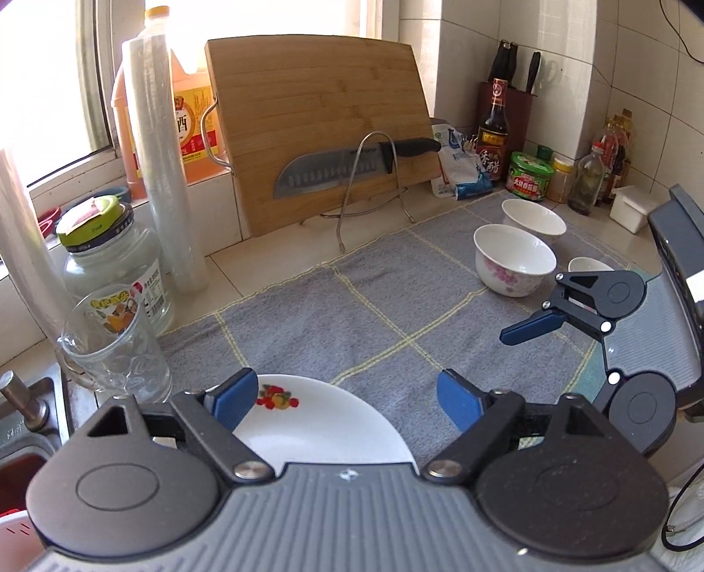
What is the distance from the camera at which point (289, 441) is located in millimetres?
219

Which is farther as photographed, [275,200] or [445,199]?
[445,199]

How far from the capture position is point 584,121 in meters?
0.54

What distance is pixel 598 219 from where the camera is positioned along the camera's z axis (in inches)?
23.53

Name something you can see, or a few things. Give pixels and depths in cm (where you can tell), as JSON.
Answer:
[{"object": "knife", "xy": [348, 169], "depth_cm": 41.2}, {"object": "sink", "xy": [26, 440]}]

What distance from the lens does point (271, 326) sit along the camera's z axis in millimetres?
332

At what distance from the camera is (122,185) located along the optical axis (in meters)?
0.37

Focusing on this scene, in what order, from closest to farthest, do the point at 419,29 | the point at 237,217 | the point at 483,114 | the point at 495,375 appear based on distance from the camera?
the point at 495,375 < the point at 237,217 < the point at 419,29 < the point at 483,114

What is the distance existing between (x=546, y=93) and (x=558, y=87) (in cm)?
3.9

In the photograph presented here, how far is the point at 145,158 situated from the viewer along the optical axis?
0.26 meters

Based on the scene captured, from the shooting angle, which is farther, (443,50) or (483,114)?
(483,114)

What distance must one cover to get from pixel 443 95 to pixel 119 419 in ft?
2.36

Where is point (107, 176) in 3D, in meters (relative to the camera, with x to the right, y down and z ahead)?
(-0.355, -0.163, 0.363)

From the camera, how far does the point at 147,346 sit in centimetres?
21.9

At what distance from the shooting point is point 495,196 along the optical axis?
61.4 cm

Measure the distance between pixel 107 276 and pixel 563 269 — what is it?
579 mm

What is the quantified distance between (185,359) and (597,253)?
0.65 metres

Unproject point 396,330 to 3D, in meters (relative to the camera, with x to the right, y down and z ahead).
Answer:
(0.046, 0.046, 0.331)
